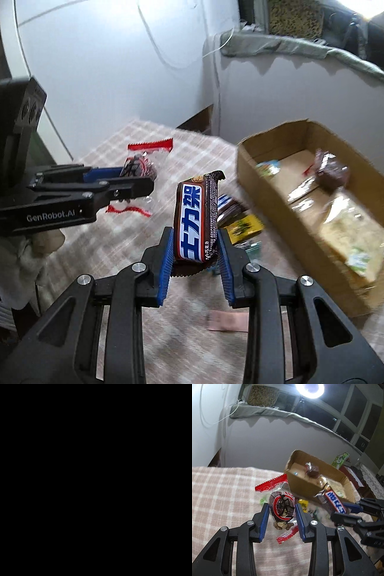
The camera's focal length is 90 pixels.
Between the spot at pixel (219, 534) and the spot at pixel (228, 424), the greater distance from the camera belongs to the spot at pixel (228, 424).
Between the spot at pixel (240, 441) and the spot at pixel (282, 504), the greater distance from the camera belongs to the spot at pixel (240, 441).
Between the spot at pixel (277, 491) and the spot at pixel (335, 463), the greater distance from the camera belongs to the spot at pixel (335, 463).
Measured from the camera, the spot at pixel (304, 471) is 0.35 m away.
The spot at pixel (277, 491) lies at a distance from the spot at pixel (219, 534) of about 0.09 m.
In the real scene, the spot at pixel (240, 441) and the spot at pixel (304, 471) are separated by 0.52 m, point to point.
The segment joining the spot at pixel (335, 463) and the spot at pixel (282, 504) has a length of 0.99 m.
